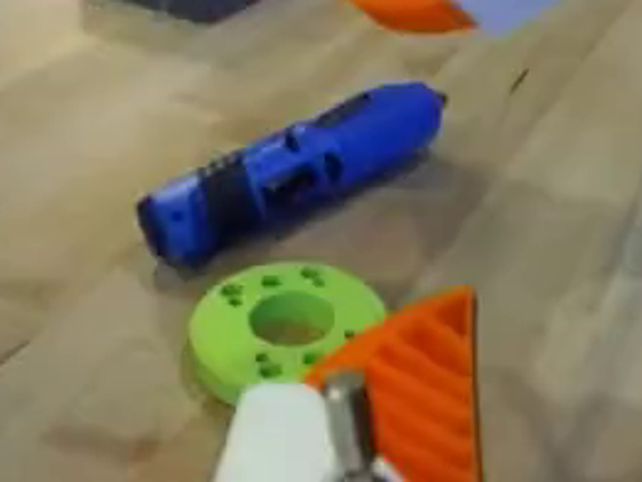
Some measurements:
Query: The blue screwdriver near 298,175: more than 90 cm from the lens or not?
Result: no
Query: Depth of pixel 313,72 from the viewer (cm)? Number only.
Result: 65.5
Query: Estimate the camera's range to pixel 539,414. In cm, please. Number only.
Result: 38.2
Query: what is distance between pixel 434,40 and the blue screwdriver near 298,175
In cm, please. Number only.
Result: 27.9
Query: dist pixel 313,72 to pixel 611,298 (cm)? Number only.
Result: 29.8
